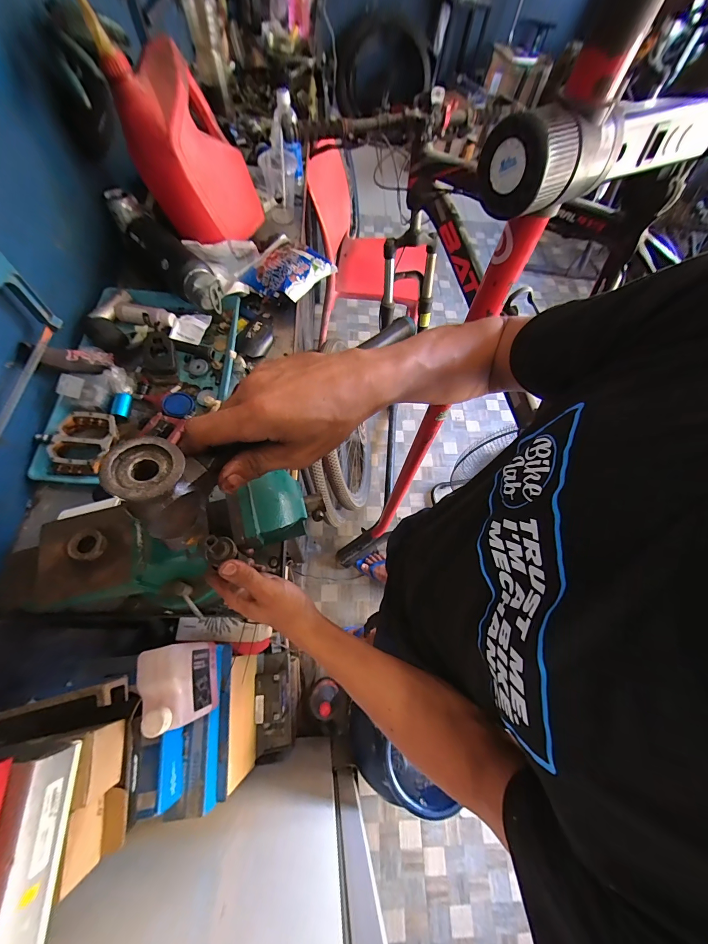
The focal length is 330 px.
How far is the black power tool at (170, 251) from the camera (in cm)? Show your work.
Opposite edges: (103, 197), (222, 309)
True span parallel to the image plane ≈ 35.0 cm
Apparent span = √((222 - 103)² + (309 - 197)²) = 163 px
Depth = focal length · true span / apparent span = 330 · 35.0 / 163 = 70.9 cm
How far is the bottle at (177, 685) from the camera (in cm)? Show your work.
Opposite edges: (175, 643), (175, 729)
True span parallel to the image plane ≈ 15.4 cm
Apparent span = 729 - 643 = 86 px
Depth = focal length · true span / apparent span = 330 · 15.4 / 86 = 59.1 cm
